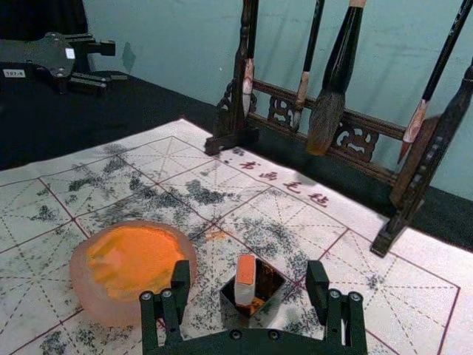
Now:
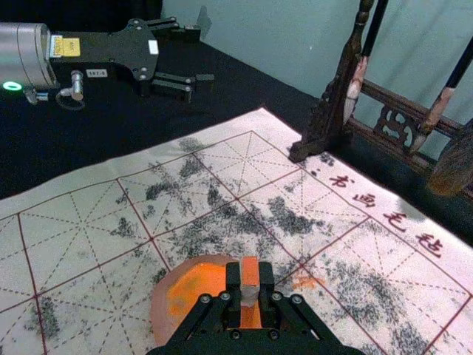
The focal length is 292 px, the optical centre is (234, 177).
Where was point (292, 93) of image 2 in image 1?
[209, 108]
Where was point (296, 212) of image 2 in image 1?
[210, 189]
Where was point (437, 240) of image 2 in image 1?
[325, 196]
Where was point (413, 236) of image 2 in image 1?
[306, 195]
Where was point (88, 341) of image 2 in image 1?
[3, 302]
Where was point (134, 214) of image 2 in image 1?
[56, 202]
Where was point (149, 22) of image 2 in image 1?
[67, 36]
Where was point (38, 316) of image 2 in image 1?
out of view
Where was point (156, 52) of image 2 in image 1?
[73, 57]
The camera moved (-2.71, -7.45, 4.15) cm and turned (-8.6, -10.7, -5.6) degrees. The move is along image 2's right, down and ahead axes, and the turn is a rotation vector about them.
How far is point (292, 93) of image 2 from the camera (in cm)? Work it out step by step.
Match in image 1: (209, 108)
Lens distortion: small
With the camera's turn undone = (209, 108) rotated by (8.6, 10.7, 5.6) degrees = (273, 60)
Disparity in y = 60 − 93 = -33 px
Pixels from centre = 60 − 177 = -117 px
Depth = (focal length × move down − pixels from centre × move ahead) / disparity = (292 × (-7.45) − (-117) × 4.15) / (-33) = (-2175.4 − (-485.55)) / (-33) = -1689.85 / (-33) = 51.2 cm
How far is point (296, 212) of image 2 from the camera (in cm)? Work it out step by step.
Match in image 1: (210, 189)
Lens distortion: small
With the camera's turn undone = (210, 189) rotated by (8.6, 10.7, 5.6) degrees = (266, 145)
Disparity in y = 145 − 212 = -67 px
Pixels from centre = 145 − 177 = -32 px
Depth = (focal length × move down − pixels from centre × move ahead) / disparity = (292 × (-7.45) − (-32) × 4.15) / (-67) = (-2175.4 − (-132.8)) / (-67) = -2042.6 / (-67) = 30.5 cm
